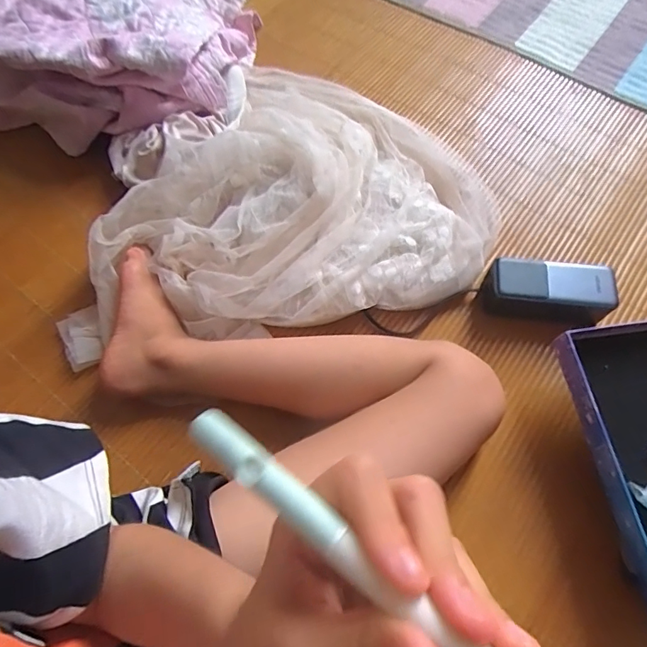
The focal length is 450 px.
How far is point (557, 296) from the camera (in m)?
0.487
